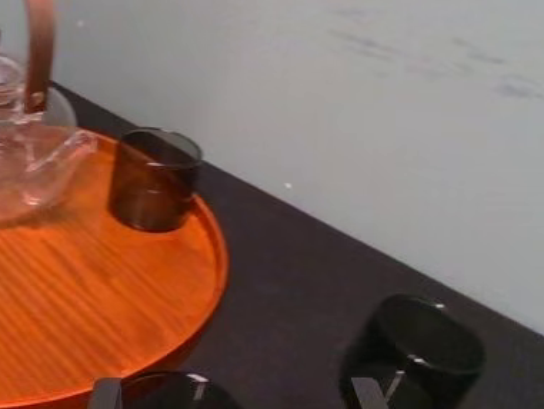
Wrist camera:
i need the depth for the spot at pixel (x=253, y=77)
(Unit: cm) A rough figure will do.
Depth: 55 cm.

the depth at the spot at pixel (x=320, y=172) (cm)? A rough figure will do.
The spot at pixel (x=320, y=172) sits about 54 cm away.

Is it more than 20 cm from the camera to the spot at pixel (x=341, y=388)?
Yes

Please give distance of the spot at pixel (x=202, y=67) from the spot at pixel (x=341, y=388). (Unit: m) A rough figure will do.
Estimated: 0.36 m.

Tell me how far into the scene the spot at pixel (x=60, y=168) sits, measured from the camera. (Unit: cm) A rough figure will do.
36 cm, roughly.

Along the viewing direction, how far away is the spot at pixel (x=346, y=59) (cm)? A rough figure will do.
It's 50 cm away.

